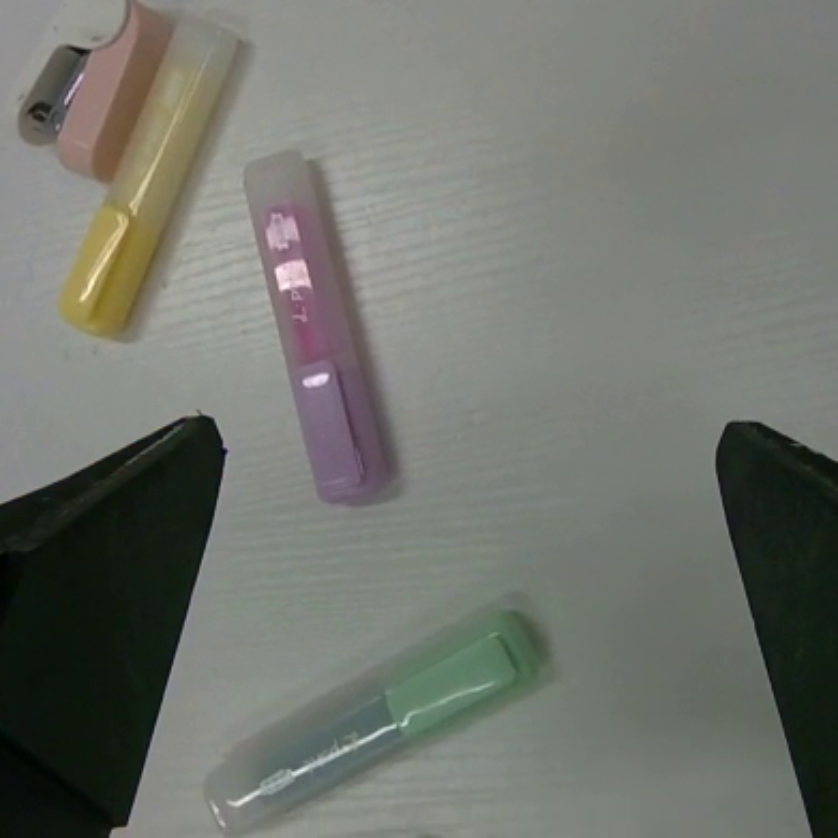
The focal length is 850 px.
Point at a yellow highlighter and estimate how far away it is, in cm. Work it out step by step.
Position in the image: (112, 264)
Opposite edges: (84, 331), (215, 25)
Span in the image = √((215 − 84)² + (331 − 25)²) = 333 px
Actual span ≈ 11.6 cm
Distance from the camera = focal length × actual span ÷ span in the image = 850 × 11.6 ÷ 333 = 29.6 cm
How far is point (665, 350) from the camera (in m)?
0.257
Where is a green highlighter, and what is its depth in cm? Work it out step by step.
Position in the image: (444, 682)
Opposite edges: (351, 682), (389, 756)
Span in the image = √((389 − 351)² + (756 − 682)²) = 83 px
Actual span ≈ 2.6 cm
Distance from the camera = focal length × actual span ÷ span in the image = 850 × 2.6 ÷ 83 = 26.6 cm
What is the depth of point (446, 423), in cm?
27.1
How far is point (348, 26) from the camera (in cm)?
29.2
